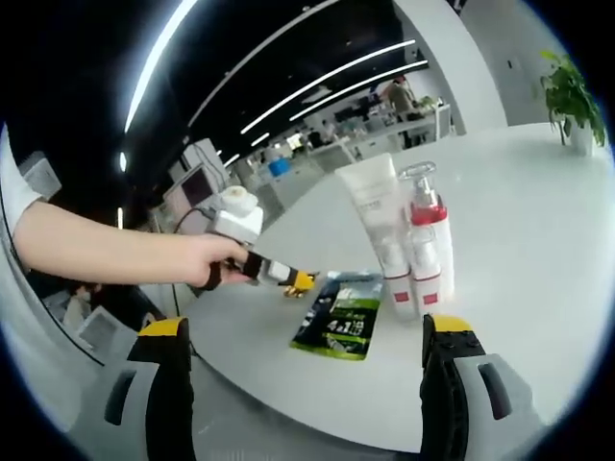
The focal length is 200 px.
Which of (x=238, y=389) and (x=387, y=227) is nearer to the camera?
(x=387, y=227)

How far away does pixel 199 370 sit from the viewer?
0.915ft

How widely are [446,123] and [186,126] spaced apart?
1948 mm

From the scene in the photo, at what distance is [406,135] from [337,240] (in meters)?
3.716

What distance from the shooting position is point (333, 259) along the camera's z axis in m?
0.415

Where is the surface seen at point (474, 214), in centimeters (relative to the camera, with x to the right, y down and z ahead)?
(32.0, -3.0, 28.6)

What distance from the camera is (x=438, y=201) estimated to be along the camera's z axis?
15.9 cm

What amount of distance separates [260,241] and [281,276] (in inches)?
19.50

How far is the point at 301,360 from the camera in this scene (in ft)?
0.761

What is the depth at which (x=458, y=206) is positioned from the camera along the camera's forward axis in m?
0.337

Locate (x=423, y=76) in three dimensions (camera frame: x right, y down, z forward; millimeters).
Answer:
(2699, -3524, 3031)

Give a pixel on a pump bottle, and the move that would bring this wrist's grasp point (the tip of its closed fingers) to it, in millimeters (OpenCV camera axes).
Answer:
[428, 241], offset (90, -46, 18)

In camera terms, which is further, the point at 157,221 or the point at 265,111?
the point at 265,111

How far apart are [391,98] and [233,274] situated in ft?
14.548

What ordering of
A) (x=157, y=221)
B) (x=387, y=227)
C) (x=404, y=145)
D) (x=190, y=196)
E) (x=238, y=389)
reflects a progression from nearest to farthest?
(x=387, y=227), (x=238, y=389), (x=190, y=196), (x=157, y=221), (x=404, y=145)

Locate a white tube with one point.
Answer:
(379,231)

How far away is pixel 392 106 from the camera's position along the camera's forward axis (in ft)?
10.887

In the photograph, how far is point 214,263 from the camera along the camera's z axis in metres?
0.249

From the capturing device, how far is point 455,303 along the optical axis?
18.7 cm
